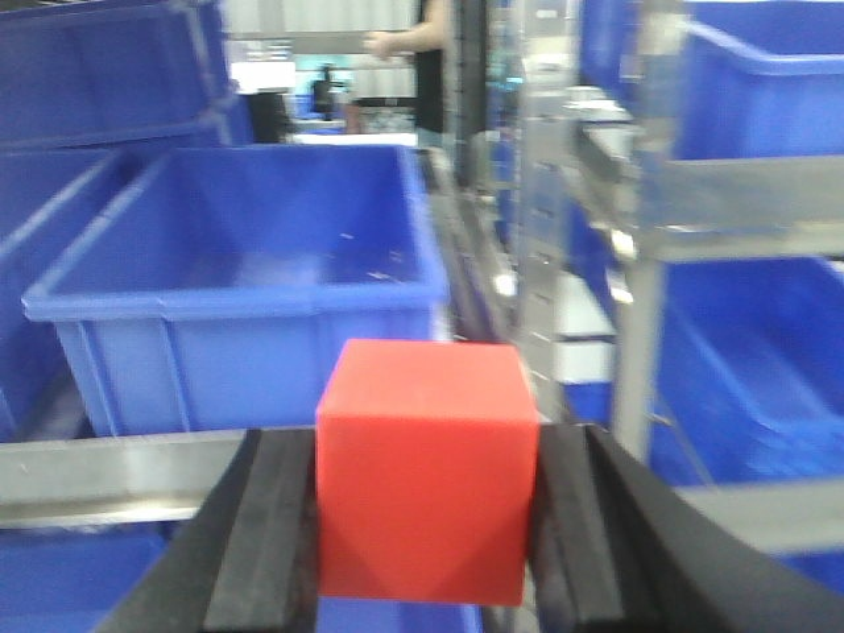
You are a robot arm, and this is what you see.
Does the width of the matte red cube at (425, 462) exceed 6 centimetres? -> no
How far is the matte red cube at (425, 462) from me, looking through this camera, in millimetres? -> That's 99 millimetres.
